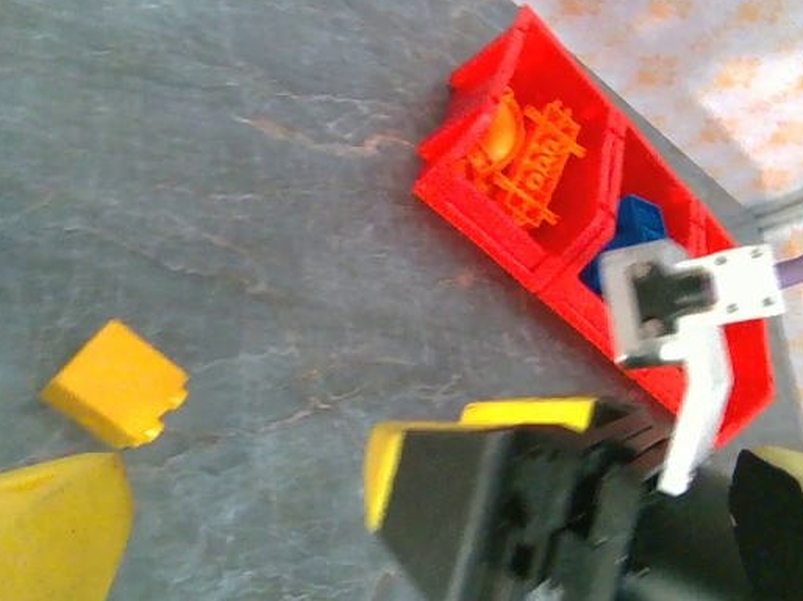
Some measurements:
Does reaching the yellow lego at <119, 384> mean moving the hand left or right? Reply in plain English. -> Relative to my fingers, the yellow lego at <119, 384> is on my left.
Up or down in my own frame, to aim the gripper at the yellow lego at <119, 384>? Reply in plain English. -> In gripper coordinates, pointing straight at the yellow lego at <119, 384> requires the gripper to move down.
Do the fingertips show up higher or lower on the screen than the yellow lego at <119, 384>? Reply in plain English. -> In the picture, the fingertips appear lower than the yellow lego at <119, 384>.
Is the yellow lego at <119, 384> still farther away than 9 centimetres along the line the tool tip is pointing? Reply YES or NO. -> YES
